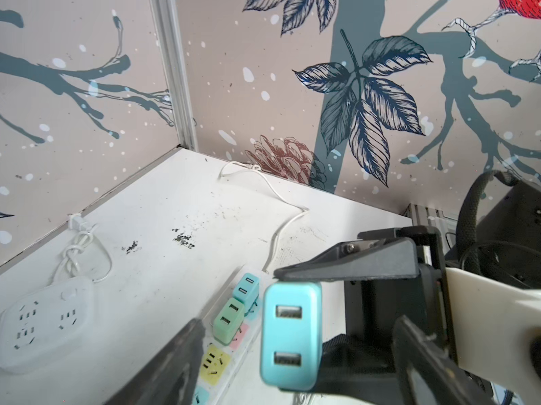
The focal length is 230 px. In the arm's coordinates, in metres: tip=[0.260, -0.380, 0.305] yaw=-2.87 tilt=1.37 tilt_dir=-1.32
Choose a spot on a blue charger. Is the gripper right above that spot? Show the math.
Blue charger: at (290, 353)
Where the gripper would land: (291, 346)
Gap right in the picture ≈ 0.001 m
Gap up in the picture ≈ -0.001 m
Picture right, in the arm's axes = (cos(yaw), sin(yaw)) = (cos(-2.87), sin(-2.87)) = (-0.963, -0.268)
Picture up, in the arm's axes = (-sin(yaw), cos(yaw)) = (0.268, -0.963)
Move = gap right × picture right + gap up × picture up = 0.001 × (-0.963, -0.268) + (-0.001) × (0.268, -0.963) = (-0.001, 0.001) m
New position = tip + move = (0.260, -0.380) + (-0.001, 0.001) = (0.259, -0.379) m
Distance to move = √((-0.001)² + 0.001²) = 0.001 m
Lined up (within 0.02 m)? 0.001 < 0.02, so yes
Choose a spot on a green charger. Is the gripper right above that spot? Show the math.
Green charger: at (227, 322)
Where the gripper would land: (291, 346)
Gap right in the picture ≈ -0.067 m
Gap up in the picture ≈ 0.099 m
Picture right, in the arm's axes = (cos(yaw), sin(yaw)) = (cos(-2.87), sin(-2.87)) = (-0.963, -0.268)
Picture up, in the arm's axes = (-sin(yaw), cos(yaw)) = (0.268, -0.963)
Move = gap right × picture right + gap up × picture up = -0.067 × (-0.963, -0.268) + 0.099 × (0.268, -0.963) = (0.091, -0.077) m
New position = tip + move = (0.260, -0.380) + (0.091, -0.077) = (0.351, -0.457) m
Distance to move = √(0.091² + (-0.077)²) = 0.119 m
Lined up (within 0.02 m)? 0.119 ≥ 0.02, so no
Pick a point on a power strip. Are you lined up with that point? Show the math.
Power strip: at (45, 322)
Where the gripper would land: (291, 346)
Gap right in the picture ≈ -0.312 m
Gap up in the picture ≈ 0.105 m
Picture right, in the arm's axes = (cos(yaw), sin(yaw)) = (cos(-2.87), sin(-2.87)) = (-0.963, -0.268)
Picture up, in the arm's axes = (-sin(yaw), cos(yaw)) = (0.268, -0.963)
Move = gap right × picture right + gap up × picture up = -0.312 × (-0.963, -0.268) + 0.105 × (0.268, -0.963) = (0.329, -0.017) m
New position = tip + move = (0.260, -0.380) + (0.329, -0.017) = (0.589, -0.397) m
Distance to move = √(0.329² + (-0.017)²) = 0.329 m
Lined up (within 0.02 m)? 0.329 ≥ 0.02, so no
